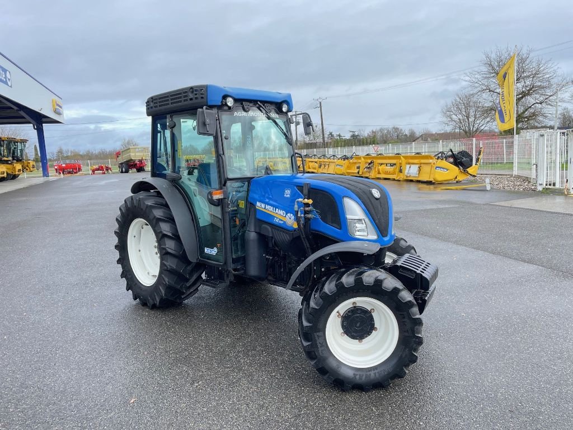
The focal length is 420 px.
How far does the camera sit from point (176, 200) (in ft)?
14.3

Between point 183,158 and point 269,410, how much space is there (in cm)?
265

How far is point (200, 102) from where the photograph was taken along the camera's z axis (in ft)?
12.5

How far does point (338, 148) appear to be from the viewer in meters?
44.0

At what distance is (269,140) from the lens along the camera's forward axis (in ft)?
13.8

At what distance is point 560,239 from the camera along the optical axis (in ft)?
23.3

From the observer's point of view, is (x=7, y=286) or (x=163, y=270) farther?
(x=7, y=286)

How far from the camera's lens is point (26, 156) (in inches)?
1368

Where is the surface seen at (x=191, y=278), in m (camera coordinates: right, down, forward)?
(-0.98, 0.66, 4.35)

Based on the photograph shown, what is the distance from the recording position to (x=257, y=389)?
302 centimetres

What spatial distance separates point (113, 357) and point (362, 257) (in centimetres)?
224

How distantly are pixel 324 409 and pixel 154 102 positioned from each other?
3376 millimetres

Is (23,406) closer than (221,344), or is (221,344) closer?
(23,406)

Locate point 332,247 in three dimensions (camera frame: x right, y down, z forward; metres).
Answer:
(0.34, 0.24, 3.10)

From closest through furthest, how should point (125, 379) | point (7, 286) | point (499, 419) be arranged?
point (499, 419), point (125, 379), point (7, 286)

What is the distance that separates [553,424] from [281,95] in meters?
3.50

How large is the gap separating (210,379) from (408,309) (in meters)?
1.55

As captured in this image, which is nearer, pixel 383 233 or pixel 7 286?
pixel 383 233

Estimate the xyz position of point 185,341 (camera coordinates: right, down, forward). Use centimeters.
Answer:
(-91, 114, 380)

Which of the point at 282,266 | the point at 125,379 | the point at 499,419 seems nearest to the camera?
the point at 499,419

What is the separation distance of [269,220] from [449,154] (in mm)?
18030

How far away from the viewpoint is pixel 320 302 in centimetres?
296

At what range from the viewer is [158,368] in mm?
3357
